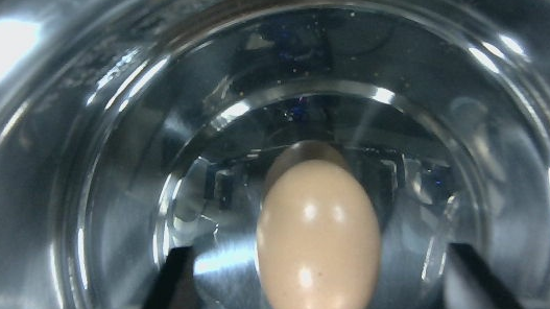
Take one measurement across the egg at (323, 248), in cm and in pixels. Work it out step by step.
True span ≈ 4.2 cm
Opposite edges: (257, 248), (379, 248)
Span in the image = 379 - 257 = 122 px
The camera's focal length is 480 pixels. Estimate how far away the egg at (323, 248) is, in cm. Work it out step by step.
Depth = focal length * true span / span in the image = 480 * 4.2 / 122 = 16.5 cm
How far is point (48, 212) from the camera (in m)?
0.149
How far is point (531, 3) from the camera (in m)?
0.131
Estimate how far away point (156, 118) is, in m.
0.176
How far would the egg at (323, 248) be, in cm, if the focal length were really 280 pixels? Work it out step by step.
Depth = focal length * true span / span in the image = 280 * 4.2 / 122 = 9.6 cm
